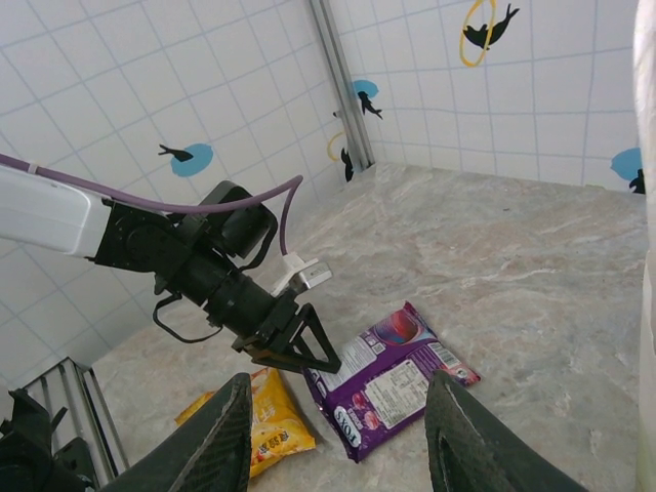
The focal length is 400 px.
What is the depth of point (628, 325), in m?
0.402
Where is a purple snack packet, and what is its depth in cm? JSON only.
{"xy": [374, 397], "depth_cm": 40.6}
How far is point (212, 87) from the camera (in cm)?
72.7
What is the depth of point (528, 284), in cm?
48.9
